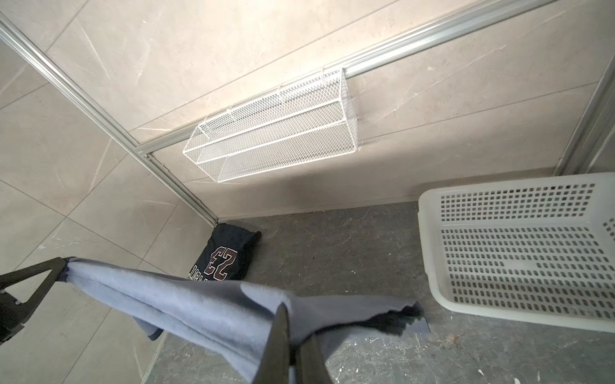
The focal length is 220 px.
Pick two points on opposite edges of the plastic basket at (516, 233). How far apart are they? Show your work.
Real size: about 27.3 cm
Opposite edges: (516, 180), (516, 320)
Size in pixels = 320 - 180 = 140 px
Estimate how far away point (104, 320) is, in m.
0.65
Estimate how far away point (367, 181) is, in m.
0.66
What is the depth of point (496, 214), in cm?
51.0
